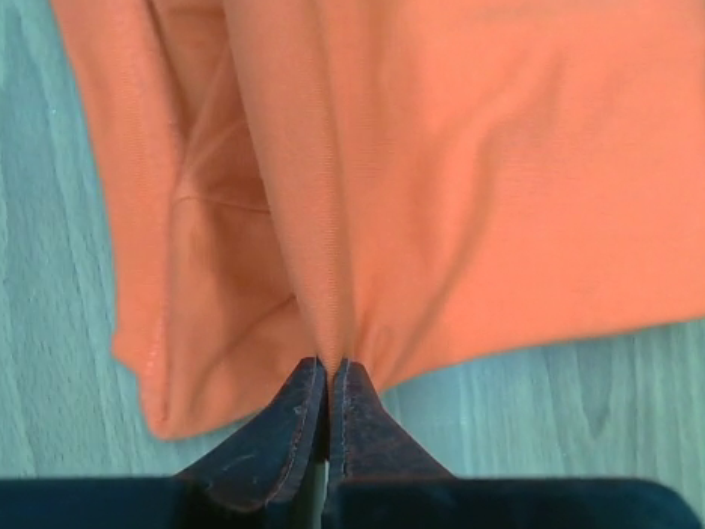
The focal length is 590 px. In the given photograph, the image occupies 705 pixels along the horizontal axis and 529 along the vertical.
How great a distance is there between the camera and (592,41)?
209 millimetres

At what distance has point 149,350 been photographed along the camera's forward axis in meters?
0.20

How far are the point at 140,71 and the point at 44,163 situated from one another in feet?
0.15

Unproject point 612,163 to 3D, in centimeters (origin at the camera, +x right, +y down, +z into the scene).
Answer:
(9.2, -3.5, 20.9)

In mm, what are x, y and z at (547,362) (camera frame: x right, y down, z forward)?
(78, 39, 233)

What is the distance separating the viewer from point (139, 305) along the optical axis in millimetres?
205

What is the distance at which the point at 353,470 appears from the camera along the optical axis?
0.08 m

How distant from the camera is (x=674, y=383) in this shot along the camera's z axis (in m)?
0.24

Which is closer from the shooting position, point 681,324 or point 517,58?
point 517,58

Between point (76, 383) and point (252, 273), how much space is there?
76 mm

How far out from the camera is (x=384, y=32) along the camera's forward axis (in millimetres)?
202

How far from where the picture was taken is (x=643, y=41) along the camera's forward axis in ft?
0.69

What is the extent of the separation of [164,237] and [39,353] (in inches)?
2.45

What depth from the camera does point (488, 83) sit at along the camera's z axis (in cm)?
20.7

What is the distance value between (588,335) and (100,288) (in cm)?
17.7

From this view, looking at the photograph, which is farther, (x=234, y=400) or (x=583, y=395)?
(x=583, y=395)

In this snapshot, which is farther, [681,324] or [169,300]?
[681,324]

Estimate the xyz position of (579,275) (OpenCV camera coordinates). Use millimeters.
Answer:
(81, 4, 209)

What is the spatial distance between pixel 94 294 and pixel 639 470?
0.23 m

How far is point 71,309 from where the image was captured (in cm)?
20.9

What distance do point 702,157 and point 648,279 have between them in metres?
0.05
